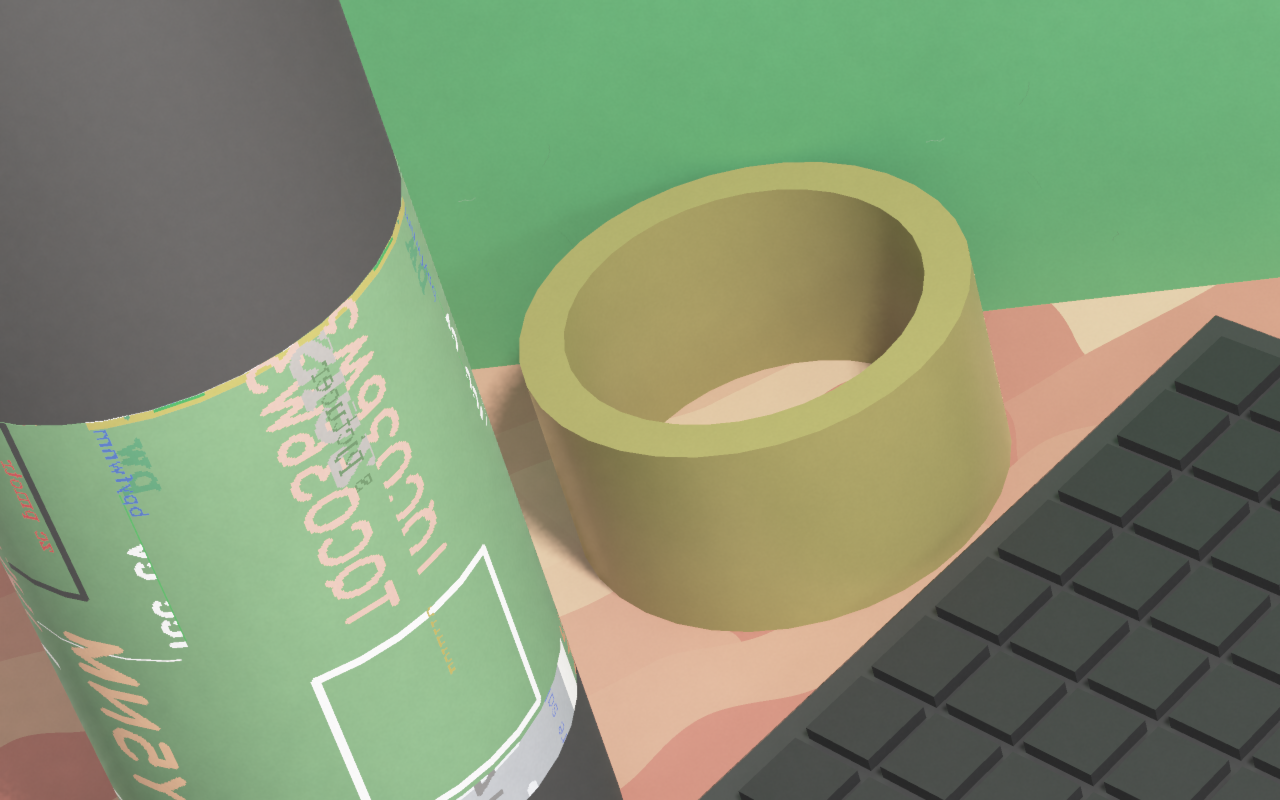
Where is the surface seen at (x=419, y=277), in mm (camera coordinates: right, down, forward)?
(-37, -20, 544)

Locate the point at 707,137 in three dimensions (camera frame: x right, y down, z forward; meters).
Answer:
(0.015, -0.057, 0.709)

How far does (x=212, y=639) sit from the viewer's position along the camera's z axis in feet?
1.779

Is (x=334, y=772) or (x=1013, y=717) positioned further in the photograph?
(x=1013, y=717)

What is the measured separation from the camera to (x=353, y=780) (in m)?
0.566

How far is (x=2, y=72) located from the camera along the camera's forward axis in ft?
1.549

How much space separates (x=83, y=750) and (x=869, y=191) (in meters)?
0.203

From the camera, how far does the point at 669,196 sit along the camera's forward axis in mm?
710

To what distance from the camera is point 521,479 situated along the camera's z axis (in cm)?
72.6

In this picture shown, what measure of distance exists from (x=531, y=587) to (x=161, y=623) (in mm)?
76

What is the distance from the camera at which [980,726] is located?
0.613m

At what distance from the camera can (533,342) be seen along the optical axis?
682 millimetres

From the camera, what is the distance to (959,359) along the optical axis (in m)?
0.657

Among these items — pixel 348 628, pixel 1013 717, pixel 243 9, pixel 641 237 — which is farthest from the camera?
pixel 641 237

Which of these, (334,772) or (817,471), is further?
(817,471)

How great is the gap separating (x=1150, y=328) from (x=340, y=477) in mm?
242

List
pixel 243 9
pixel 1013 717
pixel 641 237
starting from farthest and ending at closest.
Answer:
pixel 641 237
pixel 1013 717
pixel 243 9

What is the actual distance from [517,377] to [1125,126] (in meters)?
0.153

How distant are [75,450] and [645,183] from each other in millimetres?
228

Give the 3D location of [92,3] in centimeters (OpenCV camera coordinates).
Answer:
(-7.8, -5.7, 47.0)

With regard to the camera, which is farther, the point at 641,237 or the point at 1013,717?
the point at 641,237

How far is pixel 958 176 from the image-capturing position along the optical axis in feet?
2.323

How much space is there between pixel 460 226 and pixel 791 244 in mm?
76
